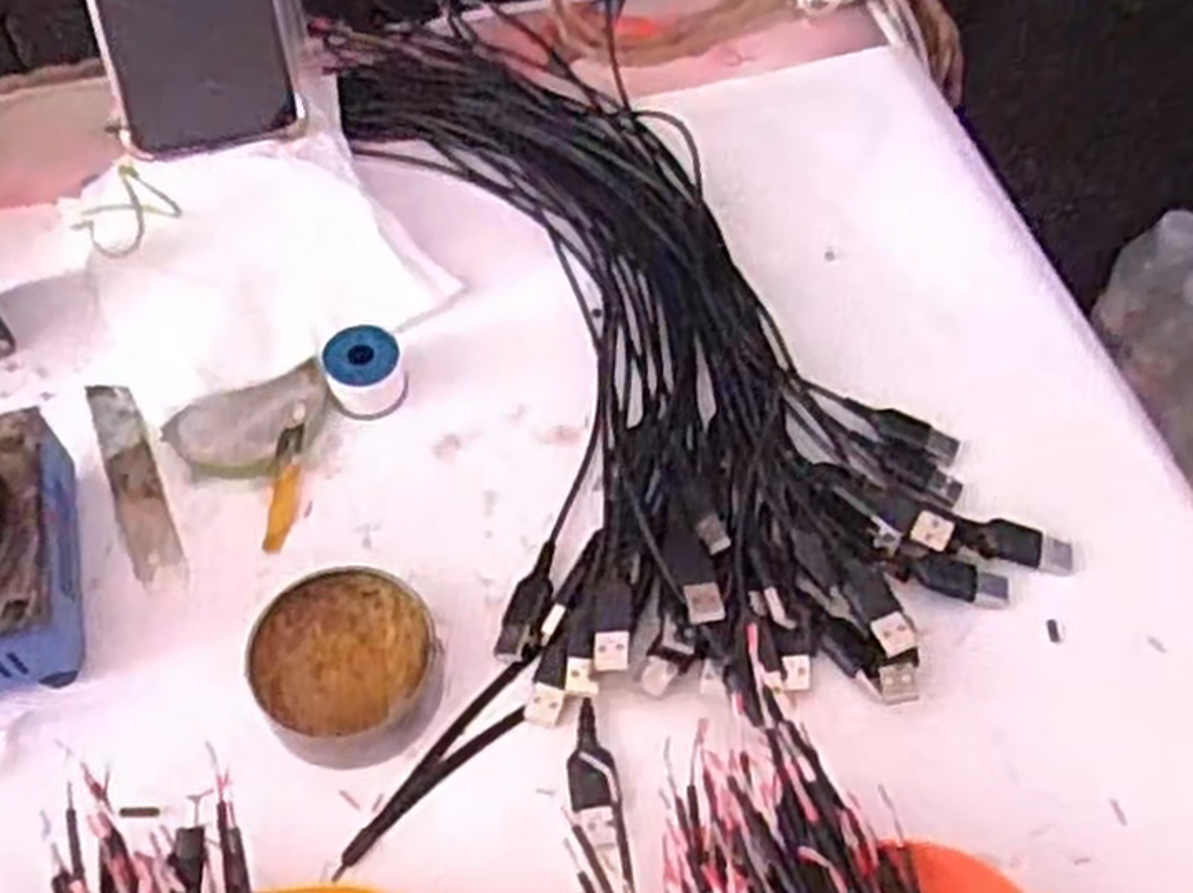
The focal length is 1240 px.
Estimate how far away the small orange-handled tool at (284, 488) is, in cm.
48.2
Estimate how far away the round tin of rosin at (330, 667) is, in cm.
43.3
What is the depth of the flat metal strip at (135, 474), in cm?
49.0
